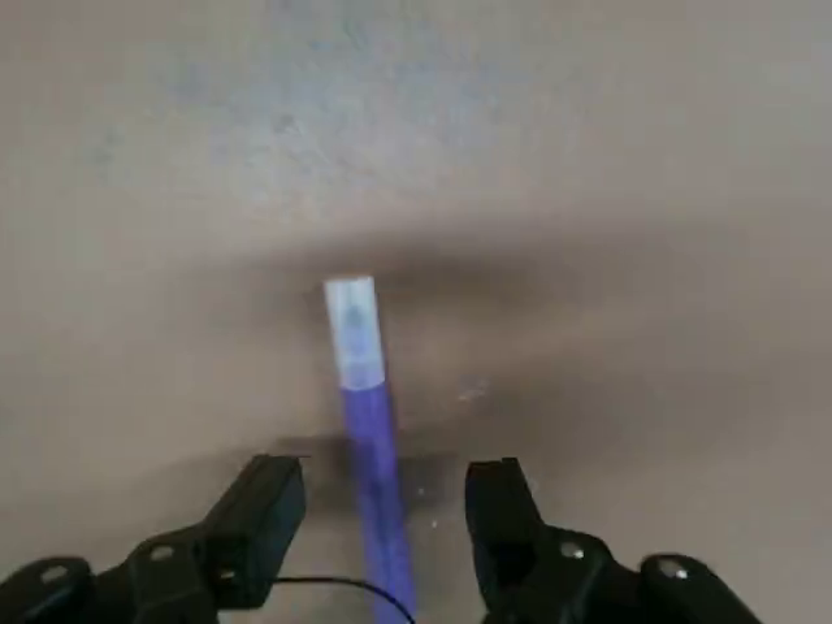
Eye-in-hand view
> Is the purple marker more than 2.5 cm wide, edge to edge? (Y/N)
N
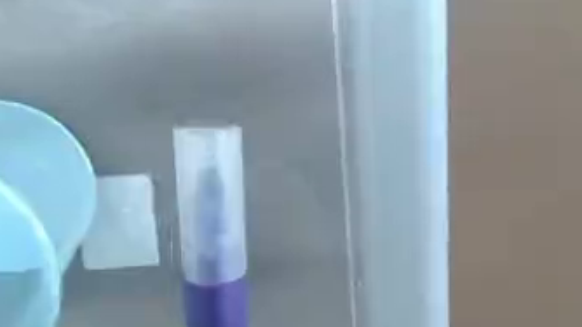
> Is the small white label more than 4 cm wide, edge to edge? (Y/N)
N
